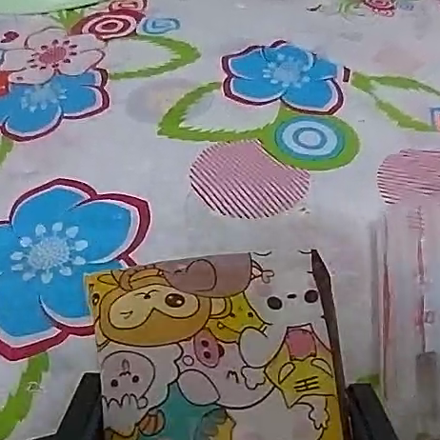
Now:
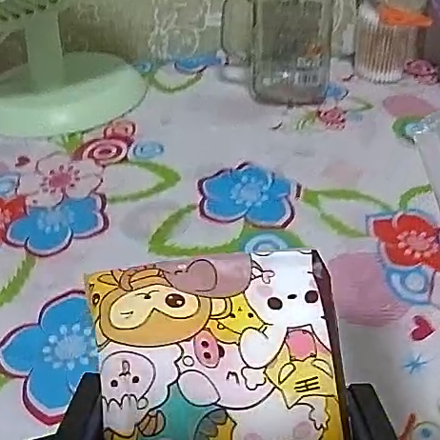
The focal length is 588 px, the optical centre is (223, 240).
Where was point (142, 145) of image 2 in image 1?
[154, 19]
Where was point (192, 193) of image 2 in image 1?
[215, 71]
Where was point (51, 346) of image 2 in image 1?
[23, 251]
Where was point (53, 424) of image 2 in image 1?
[18, 359]
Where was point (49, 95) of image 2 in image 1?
out of view
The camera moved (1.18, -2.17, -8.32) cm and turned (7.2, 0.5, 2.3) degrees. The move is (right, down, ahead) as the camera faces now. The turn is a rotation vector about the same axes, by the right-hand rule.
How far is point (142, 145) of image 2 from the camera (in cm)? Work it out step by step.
Match in image 1: (154, 19)
Lens distortion: too large to triangulate
Depth: about 48.5 cm
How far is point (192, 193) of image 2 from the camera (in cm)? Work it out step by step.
Match in image 1: (215, 71)
Lens distortion: too large to triangulate
Depth: about 42.5 cm
